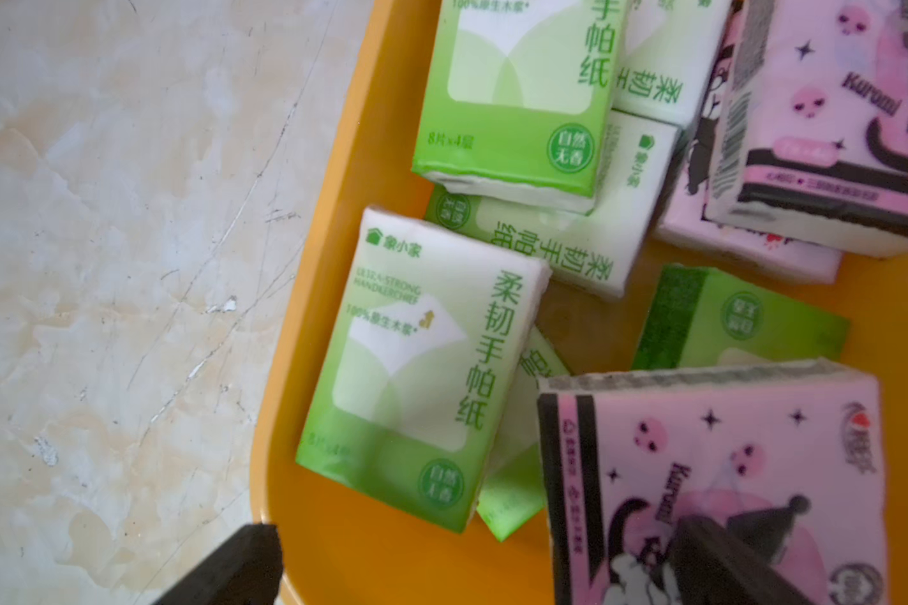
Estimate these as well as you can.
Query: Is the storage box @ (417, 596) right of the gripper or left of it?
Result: left
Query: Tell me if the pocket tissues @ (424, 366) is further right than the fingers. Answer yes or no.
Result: No.
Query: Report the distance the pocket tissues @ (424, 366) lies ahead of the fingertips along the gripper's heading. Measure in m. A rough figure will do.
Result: 0.04
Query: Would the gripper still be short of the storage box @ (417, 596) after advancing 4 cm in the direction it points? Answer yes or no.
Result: No.
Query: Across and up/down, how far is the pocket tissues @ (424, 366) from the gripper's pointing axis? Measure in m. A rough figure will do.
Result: 0.01 to the left, 0.02 up
